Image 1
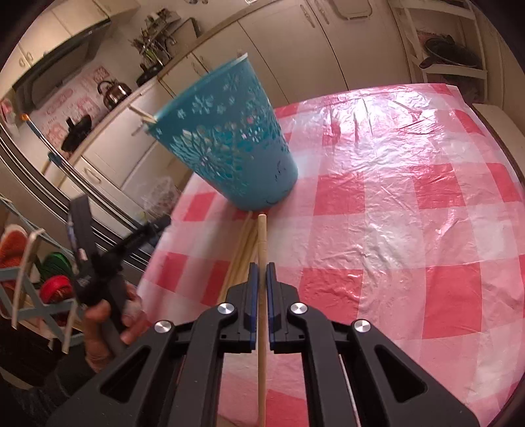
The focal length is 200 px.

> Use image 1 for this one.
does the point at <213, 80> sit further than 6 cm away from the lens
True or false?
true
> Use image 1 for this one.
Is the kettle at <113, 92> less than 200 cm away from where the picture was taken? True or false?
true
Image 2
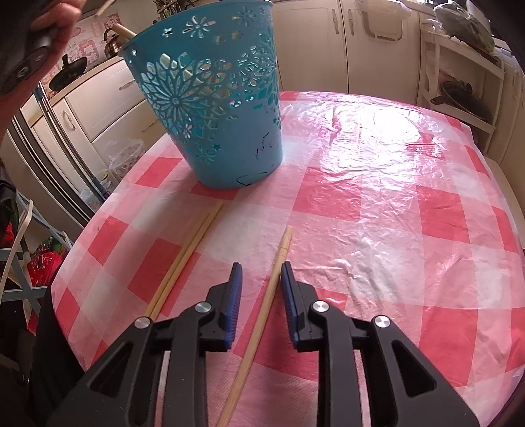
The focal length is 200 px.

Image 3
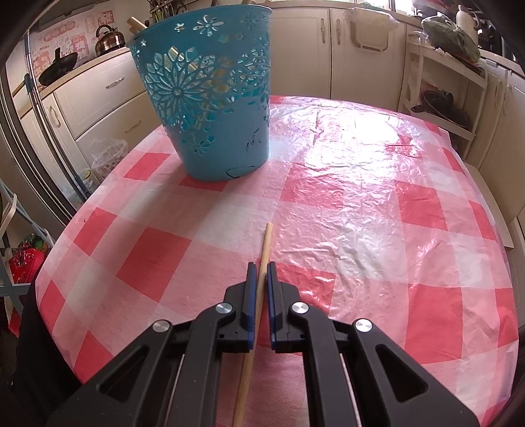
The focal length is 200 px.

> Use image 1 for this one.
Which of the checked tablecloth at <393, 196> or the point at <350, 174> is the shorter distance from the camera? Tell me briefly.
The closer one is the checked tablecloth at <393, 196>.
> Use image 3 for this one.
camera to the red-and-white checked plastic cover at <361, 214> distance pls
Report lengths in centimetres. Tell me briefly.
15.2 cm or so.
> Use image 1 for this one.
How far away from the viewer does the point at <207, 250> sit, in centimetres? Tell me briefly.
It's roughly 25.2 cm from the lens.
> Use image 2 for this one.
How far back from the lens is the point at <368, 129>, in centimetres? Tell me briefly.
Roughly 21.1 cm from the viewpoint.
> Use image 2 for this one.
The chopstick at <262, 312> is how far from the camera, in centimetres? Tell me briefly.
11.5 cm or so.
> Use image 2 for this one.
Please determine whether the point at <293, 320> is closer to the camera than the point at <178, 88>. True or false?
true
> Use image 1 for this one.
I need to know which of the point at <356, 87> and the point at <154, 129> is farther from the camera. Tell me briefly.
the point at <356, 87>
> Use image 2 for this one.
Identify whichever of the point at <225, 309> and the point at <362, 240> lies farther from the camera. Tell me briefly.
The point at <362, 240>, it's more distant.
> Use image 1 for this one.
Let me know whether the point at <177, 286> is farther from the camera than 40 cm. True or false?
false
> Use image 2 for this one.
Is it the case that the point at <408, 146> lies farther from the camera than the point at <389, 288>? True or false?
true
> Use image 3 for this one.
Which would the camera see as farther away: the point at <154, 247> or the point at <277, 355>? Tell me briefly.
The point at <154, 247> is more distant.
